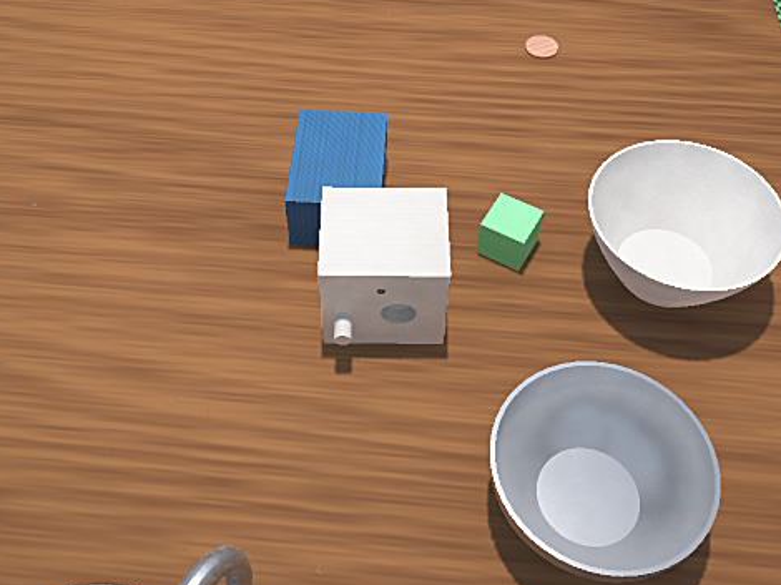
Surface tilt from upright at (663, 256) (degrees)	90
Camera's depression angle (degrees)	56
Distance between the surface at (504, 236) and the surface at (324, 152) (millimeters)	108
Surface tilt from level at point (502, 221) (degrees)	1
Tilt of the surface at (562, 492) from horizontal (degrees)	0
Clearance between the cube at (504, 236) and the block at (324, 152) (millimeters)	53
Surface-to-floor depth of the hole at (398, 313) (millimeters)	9
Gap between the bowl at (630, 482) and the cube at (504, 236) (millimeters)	80
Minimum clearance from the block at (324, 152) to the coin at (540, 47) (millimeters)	133
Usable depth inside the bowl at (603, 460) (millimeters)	37
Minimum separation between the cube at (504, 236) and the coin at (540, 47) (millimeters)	143
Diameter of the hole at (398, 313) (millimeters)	18
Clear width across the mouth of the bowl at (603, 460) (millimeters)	92
